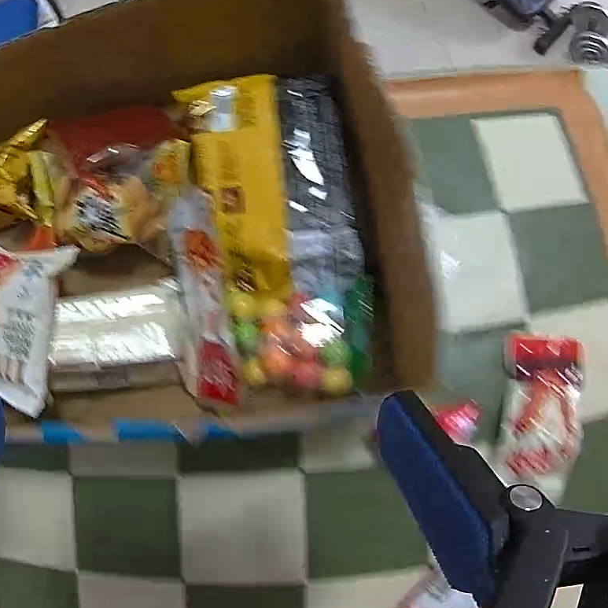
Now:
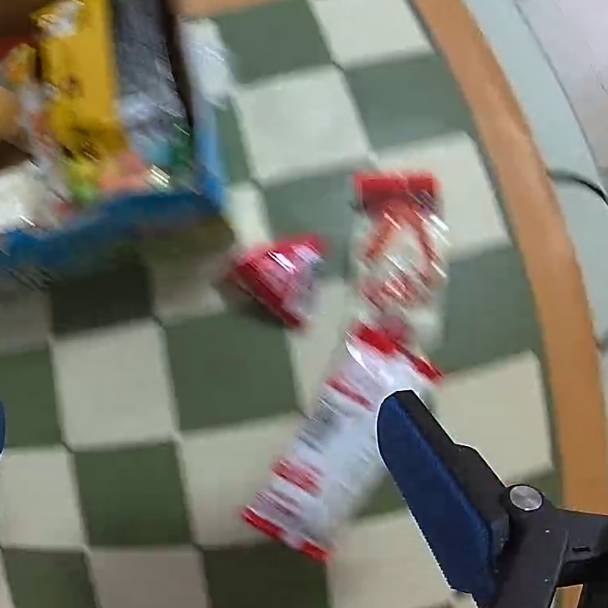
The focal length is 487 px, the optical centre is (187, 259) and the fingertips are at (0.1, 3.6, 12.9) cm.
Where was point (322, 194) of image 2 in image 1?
[474, 352]
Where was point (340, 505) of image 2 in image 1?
out of view
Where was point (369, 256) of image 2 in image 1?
[519, 428]
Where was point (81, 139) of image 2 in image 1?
[238, 265]
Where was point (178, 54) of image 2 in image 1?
[363, 182]
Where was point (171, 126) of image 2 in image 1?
[346, 268]
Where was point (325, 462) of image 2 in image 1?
out of view
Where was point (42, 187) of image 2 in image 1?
[181, 310]
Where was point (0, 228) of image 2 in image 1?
[136, 358]
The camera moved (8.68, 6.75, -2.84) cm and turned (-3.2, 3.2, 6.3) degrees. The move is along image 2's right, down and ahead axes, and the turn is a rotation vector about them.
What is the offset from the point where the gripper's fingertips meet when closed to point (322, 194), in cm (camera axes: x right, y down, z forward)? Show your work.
Match in image 1: (474, 352)
Lens distortion: too large to triangulate
Depth by eye ≈ 30.5 cm
Right of the camera ≈ 8.7 cm
Down from the camera ≈ -4.2 cm
From the fingertips = (right, down, depth) - fingertips = (8.7, -4.2, 30.5) - (0.1, 3.6, 12.9) = (8.6, -7.8, 17.6) cm
Between the fingers? no
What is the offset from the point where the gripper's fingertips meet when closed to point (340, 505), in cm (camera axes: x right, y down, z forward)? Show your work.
Match in image 1: out of view, so can't triangulate
Depth by eye ≈ 24.9 cm
Right of the camera ≈ 9.0 cm
Down from the camera ≈ 14.4 cm
From the fingertips = (right, down, depth) - fingertips = (9.0, 14.4, 24.9) - (0.1, 3.6, 12.9) = (8.9, 10.8, 12.0) cm
Between the fingers? no
